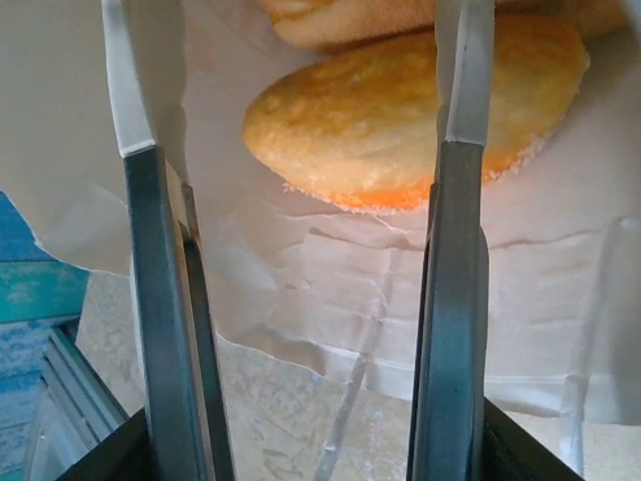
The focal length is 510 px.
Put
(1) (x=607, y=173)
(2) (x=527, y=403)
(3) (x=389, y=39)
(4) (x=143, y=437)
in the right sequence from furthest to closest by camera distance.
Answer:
(2) (x=527, y=403)
(1) (x=607, y=173)
(3) (x=389, y=39)
(4) (x=143, y=437)

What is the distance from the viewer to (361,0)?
0.169 m

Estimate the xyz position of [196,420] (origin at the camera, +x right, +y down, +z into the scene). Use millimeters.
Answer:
(-18, 27, 75)

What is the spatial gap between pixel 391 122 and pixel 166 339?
10.0 centimetres

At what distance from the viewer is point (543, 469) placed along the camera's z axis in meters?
0.063

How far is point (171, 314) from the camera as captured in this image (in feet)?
0.259

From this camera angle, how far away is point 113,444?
71 mm

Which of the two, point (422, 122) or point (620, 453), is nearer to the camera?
point (422, 122)

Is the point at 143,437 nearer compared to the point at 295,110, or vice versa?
the point at 143,437

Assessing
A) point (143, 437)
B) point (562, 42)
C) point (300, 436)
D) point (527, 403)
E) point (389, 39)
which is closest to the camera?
point (143, 437)

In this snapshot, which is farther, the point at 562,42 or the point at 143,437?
the point at 562,42

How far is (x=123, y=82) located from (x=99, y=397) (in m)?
0.535

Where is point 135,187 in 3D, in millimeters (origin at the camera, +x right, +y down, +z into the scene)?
(-31, -9, 85)

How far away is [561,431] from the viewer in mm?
235

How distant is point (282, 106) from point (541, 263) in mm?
143

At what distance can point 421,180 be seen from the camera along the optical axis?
16.0 centimetres

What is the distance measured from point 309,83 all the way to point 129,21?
0.293 ft

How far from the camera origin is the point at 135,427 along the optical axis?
0.076 m

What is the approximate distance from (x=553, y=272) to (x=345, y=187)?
121 mm

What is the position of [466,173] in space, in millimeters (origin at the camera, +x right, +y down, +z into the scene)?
(24, -11, 84)

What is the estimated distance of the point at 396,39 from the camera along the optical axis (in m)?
0.168

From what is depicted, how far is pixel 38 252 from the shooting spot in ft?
1.890

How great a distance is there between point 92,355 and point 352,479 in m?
0.360
